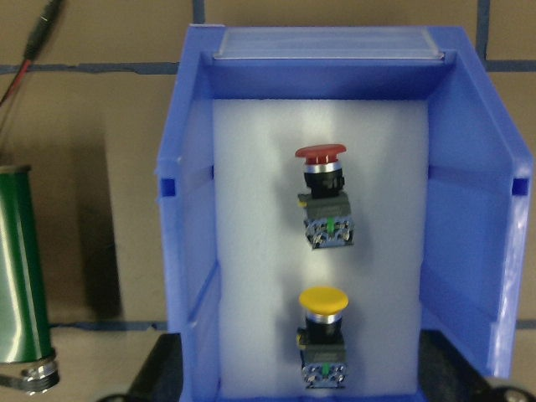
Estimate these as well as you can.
How wide is the yellow button seen at <324, 301> from the gripper's point of view? Tell me briefly.
Approximately 3.9 cm.
Is the blue bin or the yellow button seen at <324, 301> the nearer one? Answer in a sentence.
The closer one is the blue bin.
